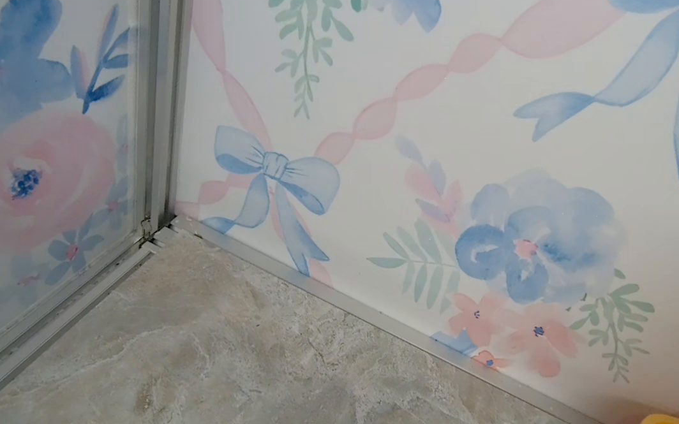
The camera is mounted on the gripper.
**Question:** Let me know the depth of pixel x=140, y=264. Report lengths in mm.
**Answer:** Approximately 440 millimetres.

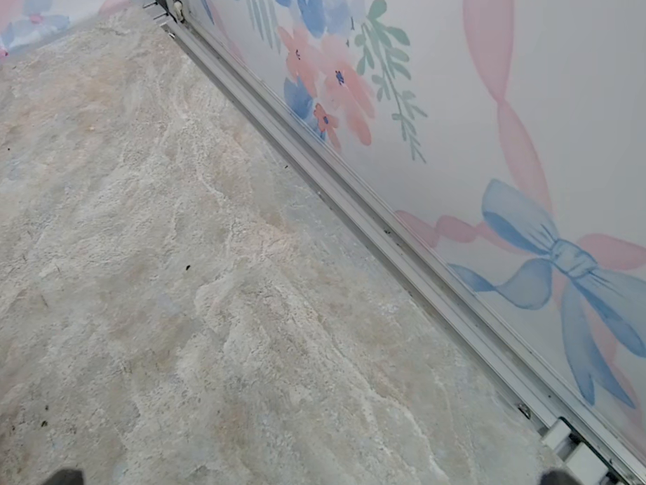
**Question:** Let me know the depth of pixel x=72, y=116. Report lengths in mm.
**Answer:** Approximately 508 millimetres.

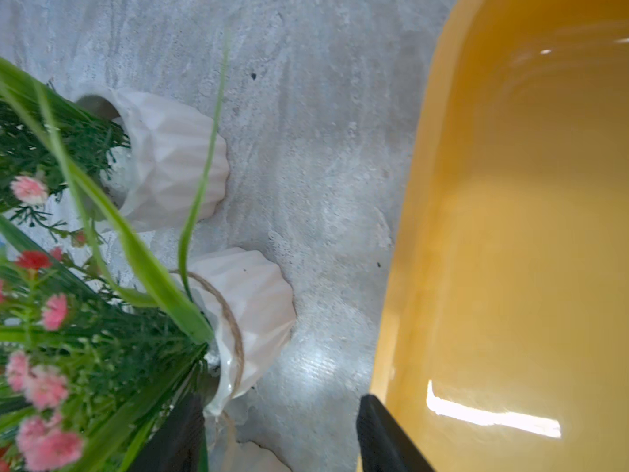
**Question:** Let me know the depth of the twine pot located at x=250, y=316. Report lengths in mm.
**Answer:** Approximately 163 millimetres.

